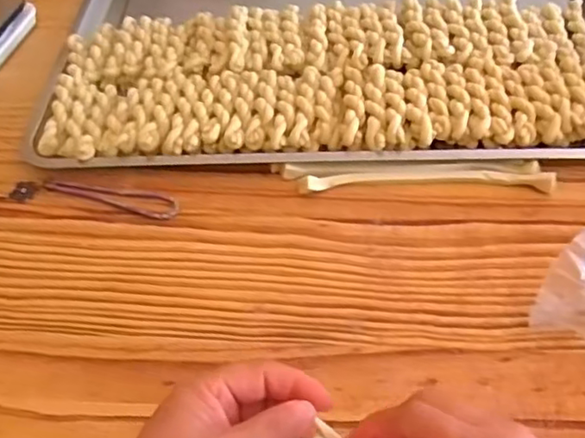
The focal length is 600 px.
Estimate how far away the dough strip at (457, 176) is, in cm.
51.8
